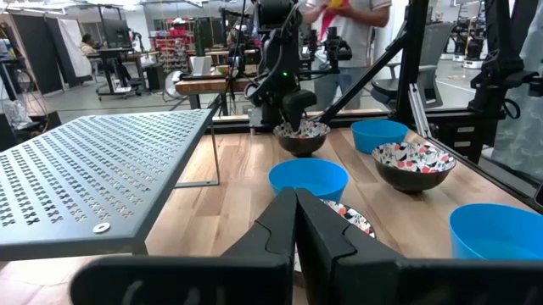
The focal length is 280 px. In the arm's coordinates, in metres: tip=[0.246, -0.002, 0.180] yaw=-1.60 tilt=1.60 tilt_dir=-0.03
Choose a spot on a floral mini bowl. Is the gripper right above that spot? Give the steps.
Floral mini bowl: at (404, 173)
Going straight down, the gripper lands: below the picture
Offset right in the picture ≈ 0.175 m
Offset up in the picture ≈ 0.275 m
Picture right, in the arm's axes = (cos(yaw), sin(yaw)) = (cos(-1.60), sin(-1.60)) = (-0.029, -1.000)
Picture up, in the arm's axes = (-sin(yaw), cos(yaw)) = (1.000, -0.029)
Move = offset right · picture right + offset up · picture up = 0.175 · (-0.029, -1.000) + 0.275 · (1.000, -0.029) = (0.270, -0.183) m
New position = tip + move = (0.246, -0.002) + (0.270, -0.183) = (0.516, -0.185) m
Length of the move = √(0.270² + (-0.183)²) = 0.326 m
Lined up (within 0.02 m)? 0.326 ≥ 0.02, so no
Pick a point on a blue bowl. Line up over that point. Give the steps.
Blue bowl: at (496, 231)
Going straight down, the gripper lands: below the picture
Offset right in the picture ≈ 0.247 m
Offset up in the picture ≈ 0.181 m
Picture right, in the arm's axes = (cos(yaw), sin(yaw)) = (cos(-1.60), sin(-1.60)) = (-0.029, -1.000)
Picture up, in the arm's axes = (-sin(yaw), cos(yaw)) = (1.000, -0.029)
Move = offset right · picture right + offset up · picture up = 0.247 · (-0.029, -1.000) + 0.181 · (1.000, -0.029) = (0.174, -0.252) m
New position = tip + move = (0.246, -0.002) + (0.174, -0.252) = (0.420, -0.254) m
Length of the move = √(0.174² + (-0.252)²) = 0.306 m
Already lined up (within 0.02 m)? 0.306 ≥ 0.02, so no
